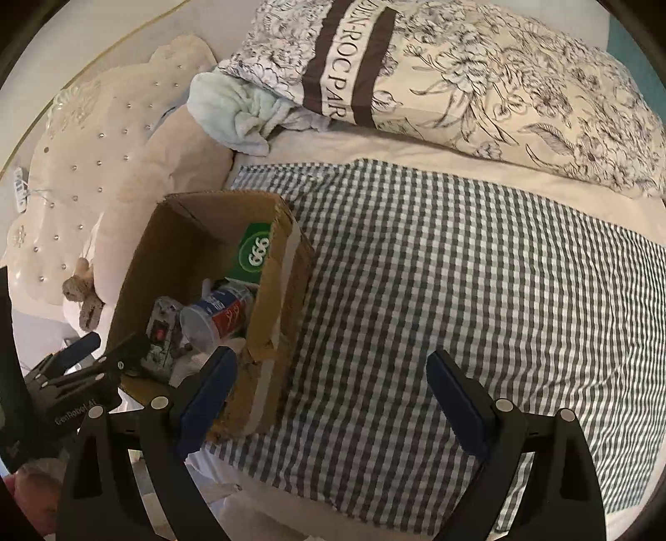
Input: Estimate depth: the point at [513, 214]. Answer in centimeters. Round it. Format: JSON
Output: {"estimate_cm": 34}
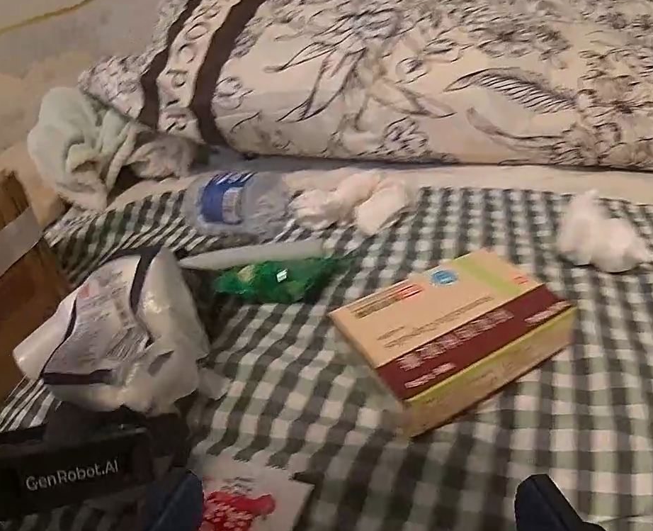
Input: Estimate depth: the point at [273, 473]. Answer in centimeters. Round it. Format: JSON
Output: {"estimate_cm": 17}
